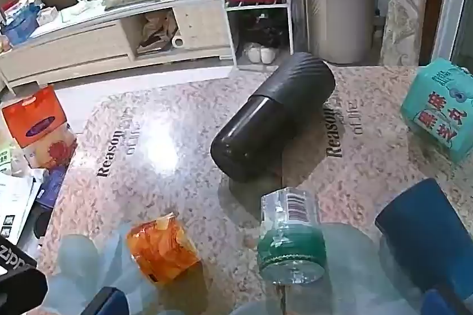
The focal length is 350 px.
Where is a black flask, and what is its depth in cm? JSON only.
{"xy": [268, 122], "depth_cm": 38.5}
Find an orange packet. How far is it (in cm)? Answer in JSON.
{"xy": [160, 250], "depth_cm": 31.0}
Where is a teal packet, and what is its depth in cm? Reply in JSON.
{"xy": [451, 113], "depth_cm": 35.0}
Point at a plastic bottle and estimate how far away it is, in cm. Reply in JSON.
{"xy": [291, 241], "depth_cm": 29.9}
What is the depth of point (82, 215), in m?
0.414
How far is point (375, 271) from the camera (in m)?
0.340
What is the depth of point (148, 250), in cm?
30.7
